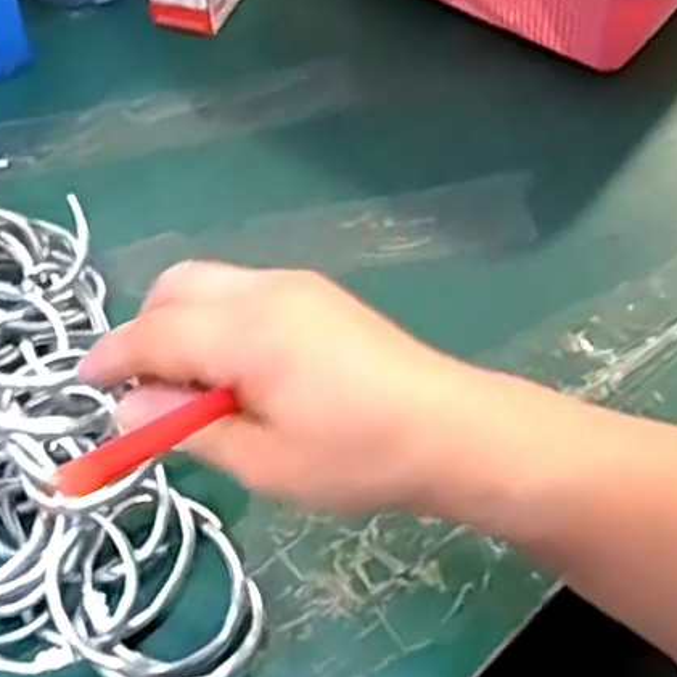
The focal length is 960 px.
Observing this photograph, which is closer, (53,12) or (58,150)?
(58,150)

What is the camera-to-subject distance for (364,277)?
1.477 feet

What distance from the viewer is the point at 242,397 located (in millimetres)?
280

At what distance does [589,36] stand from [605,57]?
0.016 m

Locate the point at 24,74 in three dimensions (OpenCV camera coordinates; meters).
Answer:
(-0.181, -0.153, 0.544)

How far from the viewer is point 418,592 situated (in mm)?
358

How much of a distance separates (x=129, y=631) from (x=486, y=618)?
0.418ft

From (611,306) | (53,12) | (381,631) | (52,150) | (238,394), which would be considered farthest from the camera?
(53,12)

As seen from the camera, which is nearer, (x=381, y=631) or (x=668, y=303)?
(x=381, y=631)

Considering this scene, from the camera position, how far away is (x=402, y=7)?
54.9 cm

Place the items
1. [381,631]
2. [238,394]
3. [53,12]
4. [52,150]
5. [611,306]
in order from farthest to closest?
[53,12], [52,150], [611,306], [381,631], [238,394]

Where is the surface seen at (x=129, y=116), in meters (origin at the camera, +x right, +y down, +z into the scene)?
(-0.111, -0.118, 0.503)

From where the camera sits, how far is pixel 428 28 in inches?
21.39

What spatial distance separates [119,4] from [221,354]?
0.368m

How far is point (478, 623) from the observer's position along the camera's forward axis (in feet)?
1.158

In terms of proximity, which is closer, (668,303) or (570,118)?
(668,303)

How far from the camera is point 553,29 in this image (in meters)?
0.512

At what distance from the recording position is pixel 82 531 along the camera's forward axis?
1.100ft

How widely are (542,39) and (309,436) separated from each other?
0.339 meters

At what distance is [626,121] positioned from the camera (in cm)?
51.4

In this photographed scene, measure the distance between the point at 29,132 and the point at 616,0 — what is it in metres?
0.305

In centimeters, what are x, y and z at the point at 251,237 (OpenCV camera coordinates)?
(-4.1, -4.8, 45.1)

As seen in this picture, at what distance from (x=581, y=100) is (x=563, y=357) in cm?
17.1
